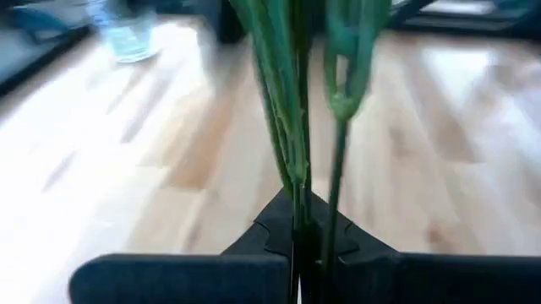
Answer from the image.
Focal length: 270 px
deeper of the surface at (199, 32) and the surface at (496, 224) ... the surface at (199, 32)
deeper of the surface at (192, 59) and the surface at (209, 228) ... the surface at (192, 59)
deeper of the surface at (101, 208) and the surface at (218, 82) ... the surface at (218, 82)
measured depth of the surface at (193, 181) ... 24.8 centimetres
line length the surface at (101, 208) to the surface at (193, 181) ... 7.7 centimetres
